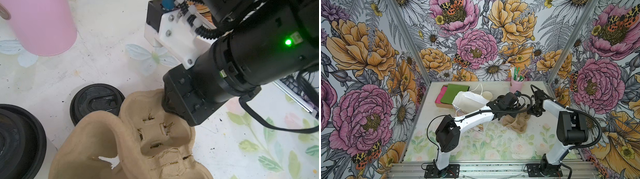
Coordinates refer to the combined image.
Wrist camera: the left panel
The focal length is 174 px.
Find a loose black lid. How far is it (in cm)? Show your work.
Pixel: (97, 102)
Edges: (69, 108), (123, 95)
Size in pixels = √((123 − 69)² + (108 − 95)²) = 56 px
Actual size ≈ 8.5 cm
Depth = focal length × actual size / size in pixels = 174 × 8.5 / 56 = 26.4 cm
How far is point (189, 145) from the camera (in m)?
0.215
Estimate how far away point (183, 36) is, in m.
0.207
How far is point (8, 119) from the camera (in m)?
0.163
